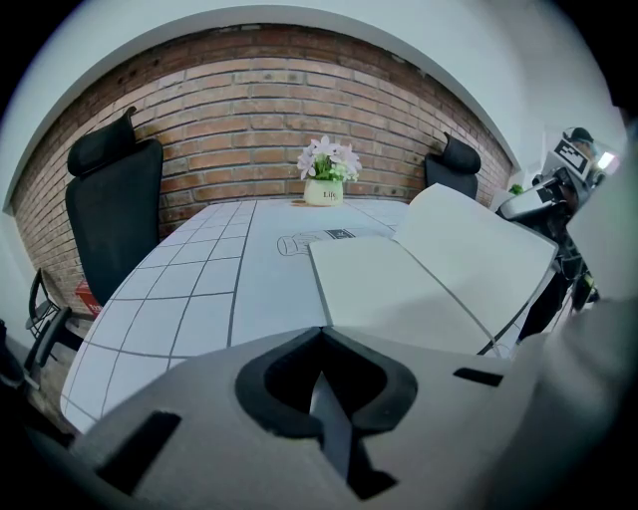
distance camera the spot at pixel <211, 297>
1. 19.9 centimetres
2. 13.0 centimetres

2. 13.0 centimetres

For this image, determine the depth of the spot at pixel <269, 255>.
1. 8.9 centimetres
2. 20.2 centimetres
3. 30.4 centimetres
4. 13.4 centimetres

2. 20.2 centimetres

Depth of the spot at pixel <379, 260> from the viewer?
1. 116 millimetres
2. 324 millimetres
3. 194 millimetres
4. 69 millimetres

3. 194 millimetres

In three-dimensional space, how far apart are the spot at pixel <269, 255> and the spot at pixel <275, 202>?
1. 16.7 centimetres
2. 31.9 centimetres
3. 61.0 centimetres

2. 31.9 centimetres

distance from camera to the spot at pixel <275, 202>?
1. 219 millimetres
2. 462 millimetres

2. 462 millimetres

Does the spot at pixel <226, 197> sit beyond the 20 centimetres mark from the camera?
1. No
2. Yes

2. Yes

